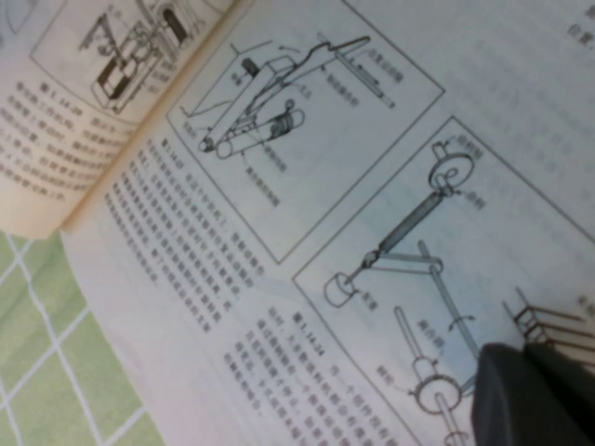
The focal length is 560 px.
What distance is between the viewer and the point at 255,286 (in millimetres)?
165

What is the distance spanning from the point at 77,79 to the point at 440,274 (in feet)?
0.412

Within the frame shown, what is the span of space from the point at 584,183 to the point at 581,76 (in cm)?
2.6

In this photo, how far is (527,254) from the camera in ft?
0.431

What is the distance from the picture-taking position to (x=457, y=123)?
0.467 feet

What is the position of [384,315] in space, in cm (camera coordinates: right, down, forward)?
(2.3, 2.1, 14.5)

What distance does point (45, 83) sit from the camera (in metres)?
0.179

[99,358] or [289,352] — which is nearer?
[289,352]

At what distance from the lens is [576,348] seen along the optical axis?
0.124 metres

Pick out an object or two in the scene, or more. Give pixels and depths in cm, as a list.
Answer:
- raised leaf (85,103): 18.1 cm

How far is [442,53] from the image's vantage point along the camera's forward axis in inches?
5.76

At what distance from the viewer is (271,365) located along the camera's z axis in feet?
0.526

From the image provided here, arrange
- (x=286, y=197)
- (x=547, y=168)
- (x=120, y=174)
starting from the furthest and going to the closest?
(x=120, y=174) → (x=286, y=197) → (x=547, y=168)

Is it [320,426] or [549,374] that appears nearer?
[549,374]

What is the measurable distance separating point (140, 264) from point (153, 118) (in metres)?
0.050

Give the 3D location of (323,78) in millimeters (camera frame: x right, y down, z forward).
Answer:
(8, -45, 161)

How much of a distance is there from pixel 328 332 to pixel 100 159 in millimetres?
102

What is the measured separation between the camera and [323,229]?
156mm
